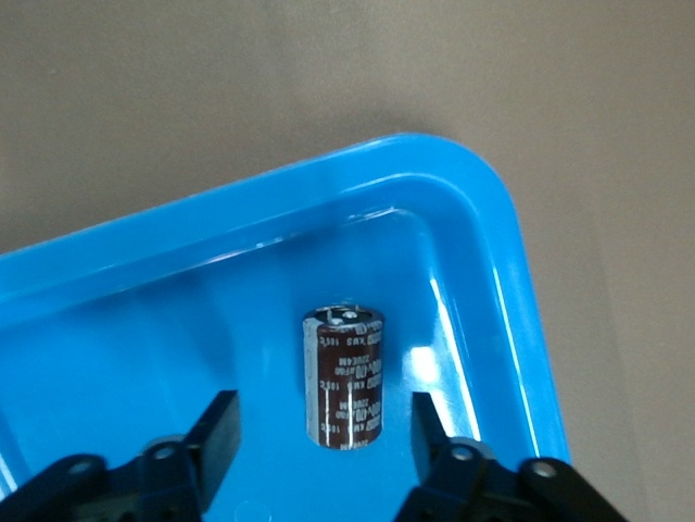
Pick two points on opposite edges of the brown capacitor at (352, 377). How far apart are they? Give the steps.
Physical size: about 2.7 cm
Endpoints: (305, 377), (382, 377)
Size in pixels = 382 - 305 = 77 px
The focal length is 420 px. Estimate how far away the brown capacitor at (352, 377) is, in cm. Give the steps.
Distance = focal length * physical size / size in pixels = 420 * 2.7 / 77 = 14.7 cm
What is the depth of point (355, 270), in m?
0.166
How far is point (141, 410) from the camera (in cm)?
17.5
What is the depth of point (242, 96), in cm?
15.8
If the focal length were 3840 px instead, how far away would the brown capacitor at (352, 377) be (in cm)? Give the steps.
Distance = focal length * physical size / size in pixels = 3840 * 2.7 / 77 = 134.6 cm
